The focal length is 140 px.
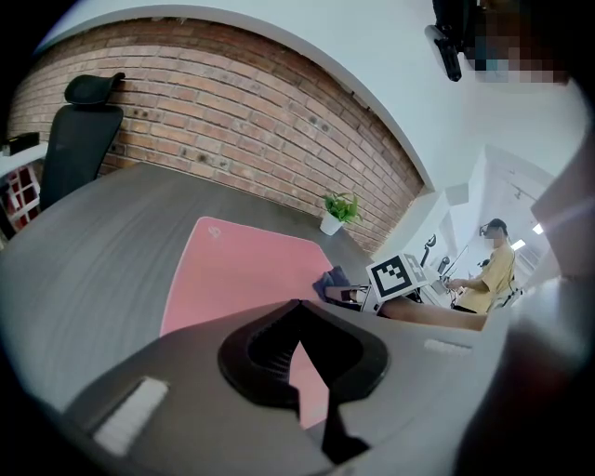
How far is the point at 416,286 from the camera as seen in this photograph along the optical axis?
0.519 feet

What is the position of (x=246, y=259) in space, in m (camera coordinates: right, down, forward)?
(-0.117, 0.057, 0.297)

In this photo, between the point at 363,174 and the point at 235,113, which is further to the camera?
the point at 363,174

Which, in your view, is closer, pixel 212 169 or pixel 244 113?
pixel 244 113

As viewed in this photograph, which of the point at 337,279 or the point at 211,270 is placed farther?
the point at 337,279

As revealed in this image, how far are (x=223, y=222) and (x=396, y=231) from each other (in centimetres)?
138.1

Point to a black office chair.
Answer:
(80, 125)

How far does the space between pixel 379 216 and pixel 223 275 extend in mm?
1140

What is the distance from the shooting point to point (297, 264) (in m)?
0.374

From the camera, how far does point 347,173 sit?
747 millimetres

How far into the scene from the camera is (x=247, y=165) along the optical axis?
0.580 meters

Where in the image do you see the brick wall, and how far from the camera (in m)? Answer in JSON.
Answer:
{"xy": [232, 122], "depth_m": 0.459}

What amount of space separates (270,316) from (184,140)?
29.06 inches

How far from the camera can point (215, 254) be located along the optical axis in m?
0.264

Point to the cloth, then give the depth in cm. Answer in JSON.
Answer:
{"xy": [332, 278], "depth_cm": 32.5}

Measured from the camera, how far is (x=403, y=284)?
0.566 ft

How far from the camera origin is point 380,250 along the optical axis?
1258 mm

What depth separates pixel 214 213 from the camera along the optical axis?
37.8 cm

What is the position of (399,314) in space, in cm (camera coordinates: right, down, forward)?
(15.4, 12.5, 17.3)

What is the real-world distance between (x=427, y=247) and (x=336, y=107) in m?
1.936
